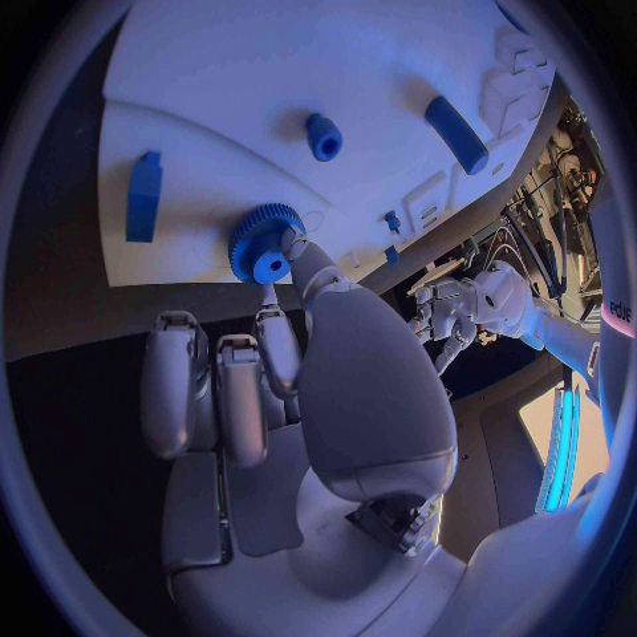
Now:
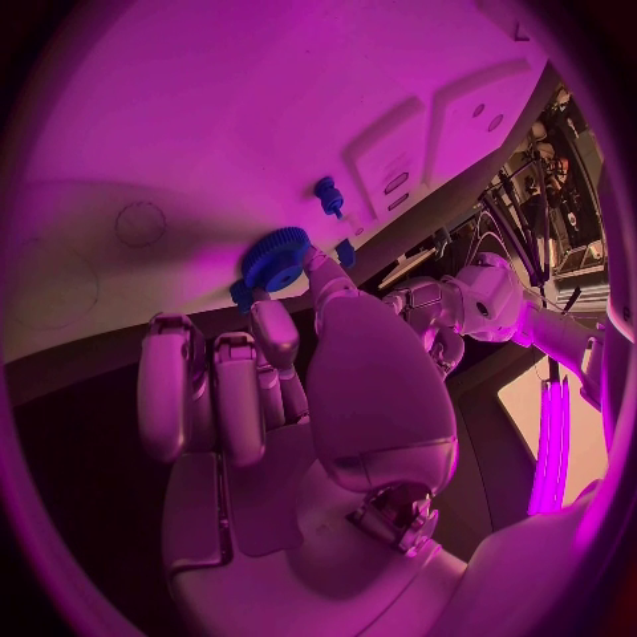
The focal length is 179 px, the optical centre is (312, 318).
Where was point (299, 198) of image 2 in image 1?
[376, 221]
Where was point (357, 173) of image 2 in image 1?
[407, 208]
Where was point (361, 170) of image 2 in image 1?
[410, 207]
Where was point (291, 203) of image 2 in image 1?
[372, 224]
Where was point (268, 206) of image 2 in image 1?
[362, 224]
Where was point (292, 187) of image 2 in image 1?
[375, 216]
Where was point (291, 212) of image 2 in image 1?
[370, 228]
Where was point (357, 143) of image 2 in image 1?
[410, 196]
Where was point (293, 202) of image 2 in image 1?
[373, 223]
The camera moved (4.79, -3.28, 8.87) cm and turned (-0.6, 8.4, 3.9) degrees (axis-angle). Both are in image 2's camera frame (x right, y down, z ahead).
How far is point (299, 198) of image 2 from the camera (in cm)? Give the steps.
In image 1: (376, 221)
Lens distortion: too large to triangulate
Depth ≈ 10.6 cm
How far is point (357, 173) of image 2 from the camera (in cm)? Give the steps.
In image 1: (407, 208)
Lens distortion: too large to triangulate
Depth ≈ 10.8 cm
